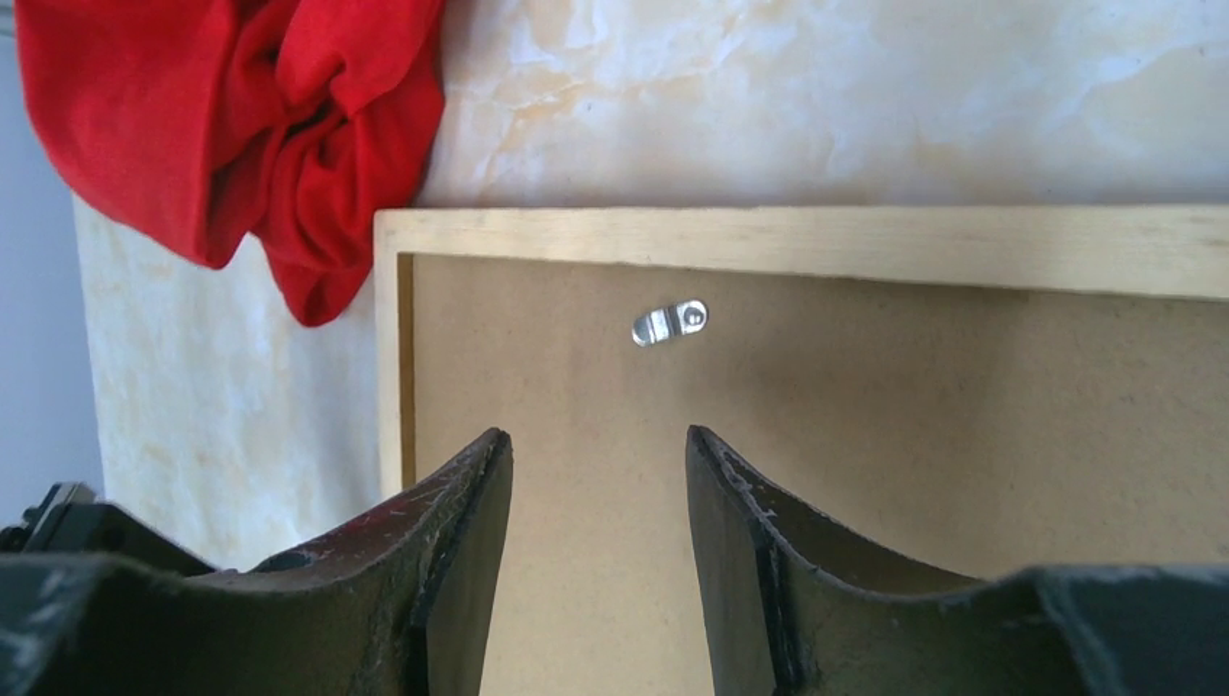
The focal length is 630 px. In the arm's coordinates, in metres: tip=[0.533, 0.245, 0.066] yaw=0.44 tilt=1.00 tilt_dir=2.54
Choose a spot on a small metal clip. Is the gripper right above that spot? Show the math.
Small metal clip: at (676, 319)
Spot straight below the gripper: (673, 420)
Error right in the picture ≈ 0.001 m
Error up in the picture ≈ 0.027 m
Picture right, in the arm's axes = (cos(yaw), sin(yaw)) = (cos(0.44), sin(0.44)) = (0.905, 0.426)
Picture up, in the arm's axes = (-sin(yaw), cos(yaw)) = (-0.426, 0.905)
Move = error right × picture right + error up × picture up = 0.001 × (0.905, 0.426) + 0.027 × (-0.426, 0.905) = (-0.011, 0.025) m
Target = tip + move = (0.533, 0.245) + (-0.011, 0.025) = (0.522, 0.270) m
Length of the move = √((-0.011)² + 0.025²) = 0.027 m
Lined up (within 0.02 m)? 0.027 ≥ 0.02, so no
